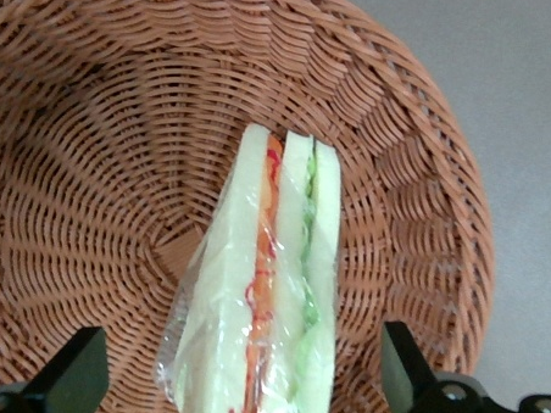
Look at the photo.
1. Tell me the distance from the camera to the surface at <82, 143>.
25.6 cm
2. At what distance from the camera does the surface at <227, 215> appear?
19.1 cm
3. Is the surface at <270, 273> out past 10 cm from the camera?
yes
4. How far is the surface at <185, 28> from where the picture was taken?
22.7 cm
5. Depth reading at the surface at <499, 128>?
25.0 cm
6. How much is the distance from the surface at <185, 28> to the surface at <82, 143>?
8.4 cm
